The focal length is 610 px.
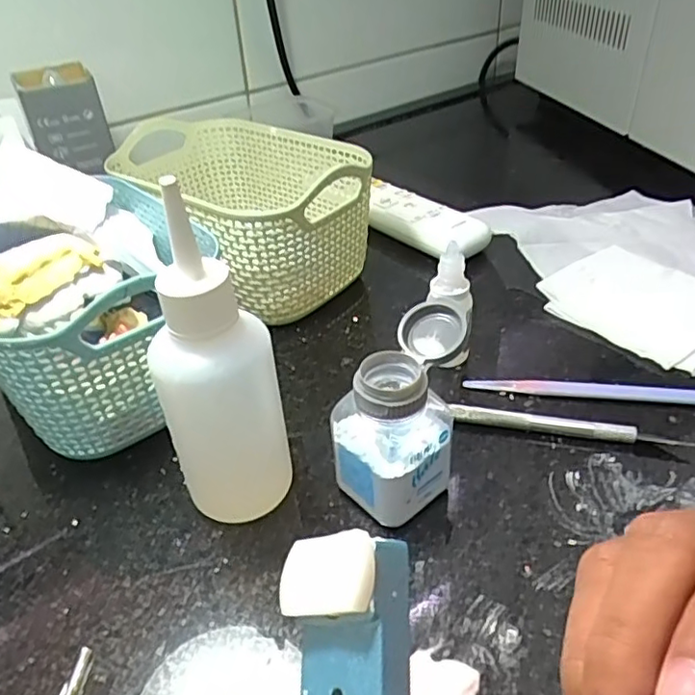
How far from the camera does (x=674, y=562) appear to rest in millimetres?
135

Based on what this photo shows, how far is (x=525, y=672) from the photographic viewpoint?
216 millimetres

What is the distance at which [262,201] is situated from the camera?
48.4cm

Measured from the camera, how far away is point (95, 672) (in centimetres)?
22.4

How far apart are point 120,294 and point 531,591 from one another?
0.670 feet

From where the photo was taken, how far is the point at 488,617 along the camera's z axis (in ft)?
0.763

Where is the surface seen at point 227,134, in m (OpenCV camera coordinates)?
(-0.090, -0.159, 0.459)

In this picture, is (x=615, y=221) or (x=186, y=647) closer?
(x=186, y=647)

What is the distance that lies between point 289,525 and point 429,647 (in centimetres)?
7.8

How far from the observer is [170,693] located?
8.50 inches

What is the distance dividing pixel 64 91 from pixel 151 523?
0.332 metres

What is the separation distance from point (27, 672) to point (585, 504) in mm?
233

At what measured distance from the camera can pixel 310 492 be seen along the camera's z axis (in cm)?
28.4

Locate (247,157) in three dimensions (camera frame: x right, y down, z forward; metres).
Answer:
(-0.075, -0.143, 0.461)

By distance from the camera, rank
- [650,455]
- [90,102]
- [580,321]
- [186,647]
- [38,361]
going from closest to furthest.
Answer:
[186,647]
[38,361]
[650,455]
[580,321]
[90,102]

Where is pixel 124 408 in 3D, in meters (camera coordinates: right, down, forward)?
(-0.105, 0.029, 0.290)

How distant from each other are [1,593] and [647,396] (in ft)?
1.030

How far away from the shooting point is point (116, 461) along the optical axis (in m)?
0.305

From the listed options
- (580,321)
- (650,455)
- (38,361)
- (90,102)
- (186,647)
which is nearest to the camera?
(186,647)

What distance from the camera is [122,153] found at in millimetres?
418

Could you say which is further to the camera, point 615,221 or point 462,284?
point 615,221

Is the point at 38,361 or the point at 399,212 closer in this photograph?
the point at 38,361

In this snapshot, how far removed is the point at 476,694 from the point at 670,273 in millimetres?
306
